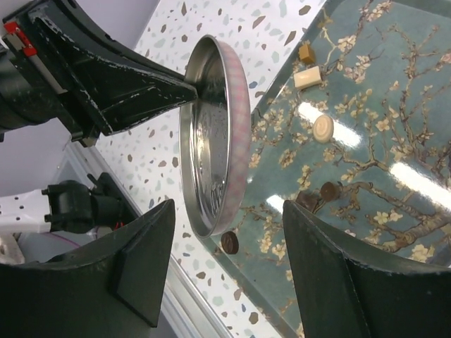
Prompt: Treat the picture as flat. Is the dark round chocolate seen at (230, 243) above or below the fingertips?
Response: Below.

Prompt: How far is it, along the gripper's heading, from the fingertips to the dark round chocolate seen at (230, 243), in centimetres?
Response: 10.8 cm.

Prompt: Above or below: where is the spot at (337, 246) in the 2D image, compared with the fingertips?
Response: Below.

